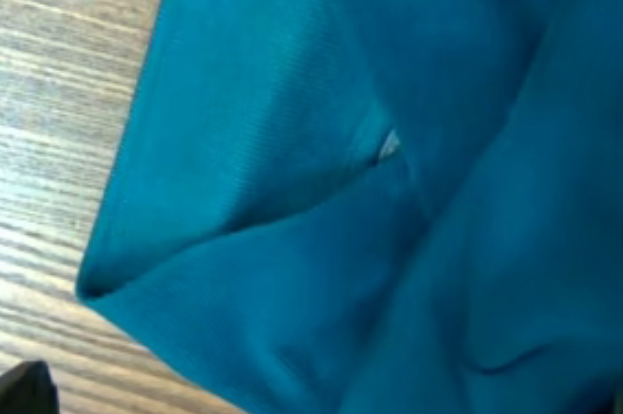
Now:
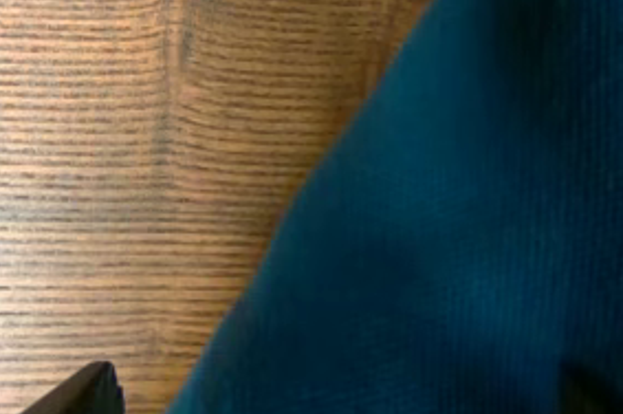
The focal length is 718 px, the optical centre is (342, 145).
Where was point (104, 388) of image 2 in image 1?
on the gripper
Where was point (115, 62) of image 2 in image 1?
out of view
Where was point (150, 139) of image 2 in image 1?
out of view
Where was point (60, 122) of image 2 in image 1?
out of view
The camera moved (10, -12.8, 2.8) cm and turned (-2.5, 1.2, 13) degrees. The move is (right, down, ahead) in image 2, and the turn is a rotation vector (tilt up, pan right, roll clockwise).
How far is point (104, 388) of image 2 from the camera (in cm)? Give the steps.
Same point in image 1: it moves with the camera, so can't triangulate
Depth ≈ 8.8 cm
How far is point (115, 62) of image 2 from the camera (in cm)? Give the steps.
Same point in image 1: out of view, so can't triangulate
Depth ≈ 12.6 cm
